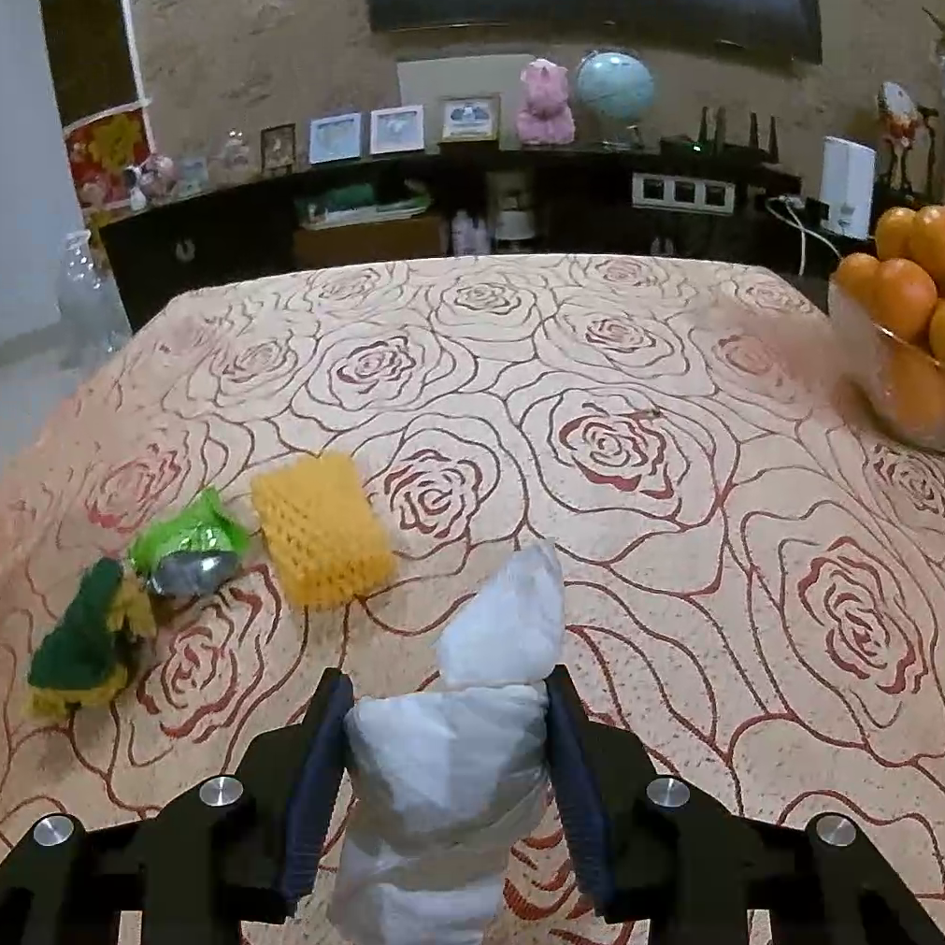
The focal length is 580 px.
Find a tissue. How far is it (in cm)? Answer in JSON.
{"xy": [448, 771], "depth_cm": 9.5}
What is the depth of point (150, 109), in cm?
123.1
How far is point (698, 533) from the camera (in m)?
0.227
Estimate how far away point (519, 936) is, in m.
0.126
